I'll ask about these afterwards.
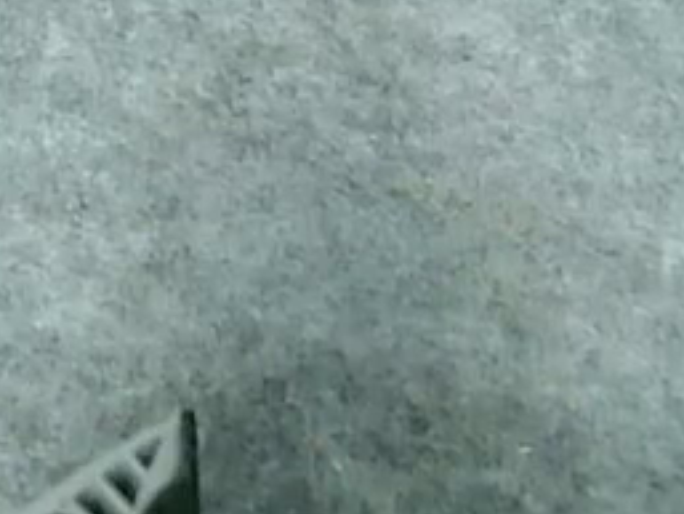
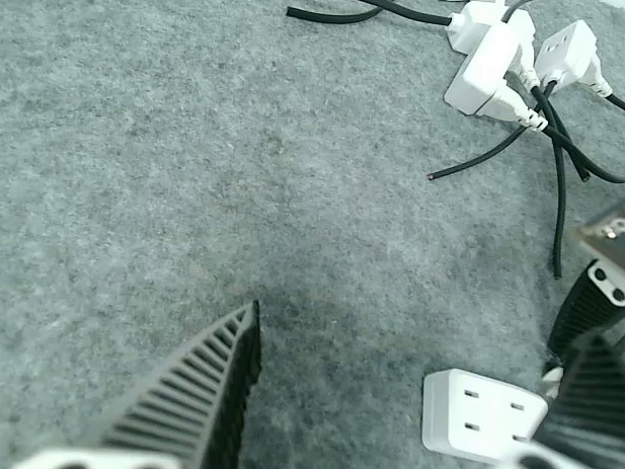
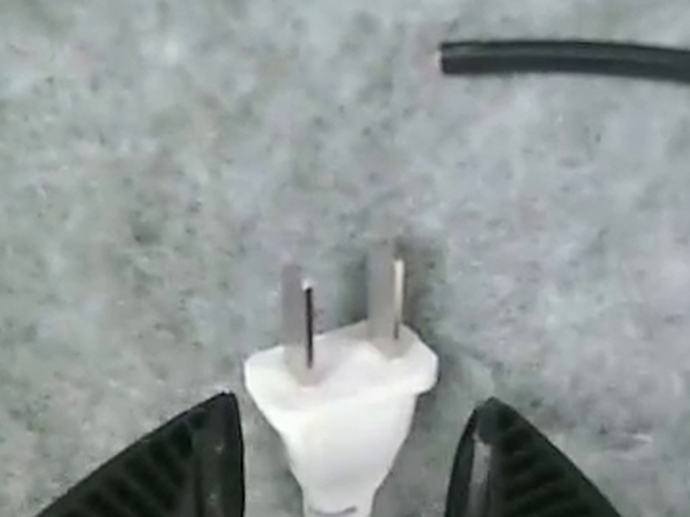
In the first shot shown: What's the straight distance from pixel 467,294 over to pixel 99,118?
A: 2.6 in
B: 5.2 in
A
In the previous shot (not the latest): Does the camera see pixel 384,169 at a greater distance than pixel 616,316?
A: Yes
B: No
A
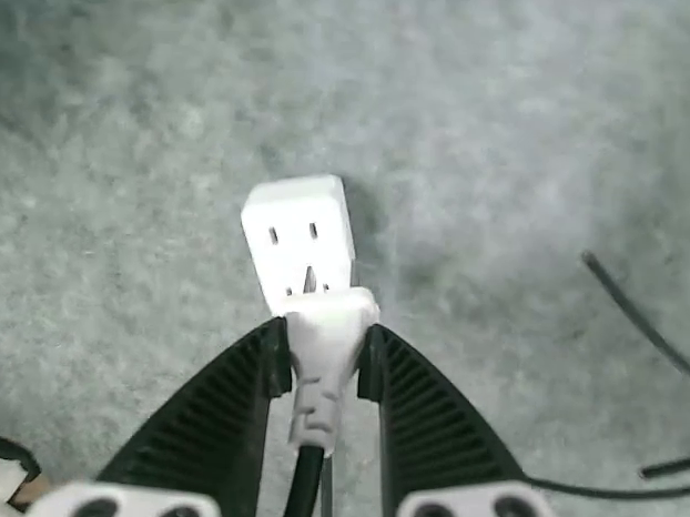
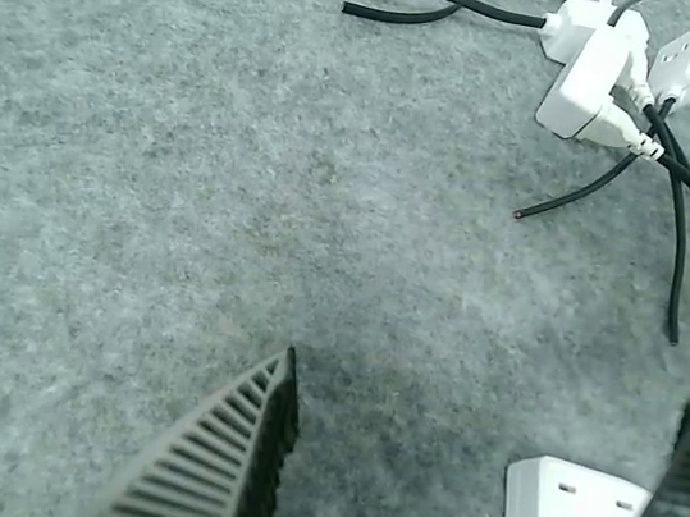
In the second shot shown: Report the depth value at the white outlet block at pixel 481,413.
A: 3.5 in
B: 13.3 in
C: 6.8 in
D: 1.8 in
C
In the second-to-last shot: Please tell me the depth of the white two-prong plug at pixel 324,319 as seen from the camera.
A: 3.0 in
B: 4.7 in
B
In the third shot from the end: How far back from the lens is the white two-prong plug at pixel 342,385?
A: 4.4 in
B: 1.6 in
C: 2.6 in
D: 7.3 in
A
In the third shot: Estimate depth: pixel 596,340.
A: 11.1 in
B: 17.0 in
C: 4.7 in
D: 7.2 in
C
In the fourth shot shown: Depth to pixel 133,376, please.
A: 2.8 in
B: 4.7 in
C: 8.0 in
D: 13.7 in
C
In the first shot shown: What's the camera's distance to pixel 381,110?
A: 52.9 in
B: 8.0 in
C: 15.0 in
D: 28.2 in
B
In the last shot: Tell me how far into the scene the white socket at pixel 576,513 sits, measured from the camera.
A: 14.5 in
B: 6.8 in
B
